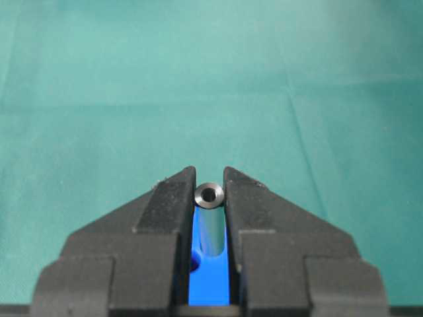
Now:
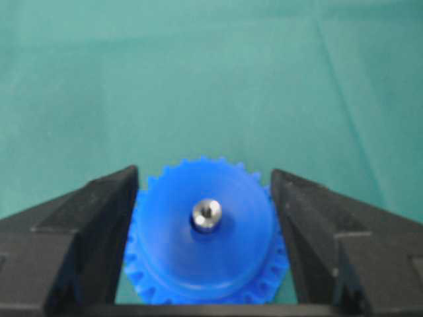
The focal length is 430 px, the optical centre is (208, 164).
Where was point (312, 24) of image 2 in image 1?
[286, 99]
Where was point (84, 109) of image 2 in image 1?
[91, 163]
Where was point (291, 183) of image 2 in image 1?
on the gripper
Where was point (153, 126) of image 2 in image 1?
[148, 180]
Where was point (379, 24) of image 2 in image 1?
[341, 100]
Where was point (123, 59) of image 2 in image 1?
[126, 121]
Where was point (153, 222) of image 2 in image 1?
hidden
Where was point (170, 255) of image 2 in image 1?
hidden
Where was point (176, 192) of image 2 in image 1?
hidden
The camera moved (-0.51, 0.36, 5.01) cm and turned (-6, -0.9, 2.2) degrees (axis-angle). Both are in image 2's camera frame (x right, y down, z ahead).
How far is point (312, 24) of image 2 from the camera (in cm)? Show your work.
Match in image 1: (286, 99)
Lens distortion: small
Without the rotation = (286, 99) rotated by (6, 0.9, -2.2) degrees = (291, 49)
Disparity in y = 49 - 24 = 25 px
Pixels from centre = 49 - 164 = -115 px
Depth = (focal length * move down - pixels from centre * move ahead) / disparity = (430 * 0.36 - (-115) * 5.01) / 25 = (154.8 - (-576.15)) / 25 = 730.95 / 25 = 29.2 cm
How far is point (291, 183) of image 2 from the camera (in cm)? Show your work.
Match in image 1: it moves with the camera, so can't triangulate
Depth ≈ 13.7 cm
